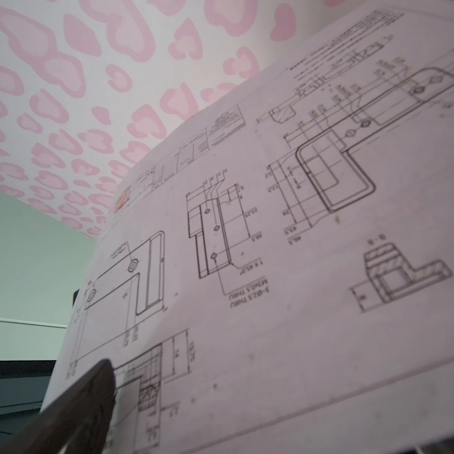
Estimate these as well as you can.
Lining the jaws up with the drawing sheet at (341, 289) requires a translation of 3.3 cm to the right and 3.7 cm up.
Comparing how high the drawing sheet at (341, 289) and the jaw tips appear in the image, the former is higher.
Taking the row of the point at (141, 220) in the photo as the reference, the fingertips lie below it.
